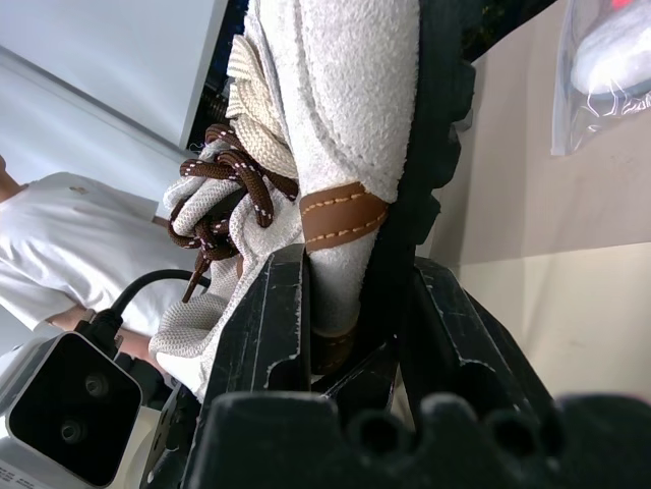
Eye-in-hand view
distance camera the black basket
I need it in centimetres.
Not visible
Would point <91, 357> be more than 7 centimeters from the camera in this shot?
Yep
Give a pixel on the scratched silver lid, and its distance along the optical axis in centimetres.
No scratched silver lid in this image
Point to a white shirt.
<62, 245>
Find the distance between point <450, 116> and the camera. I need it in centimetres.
7.2
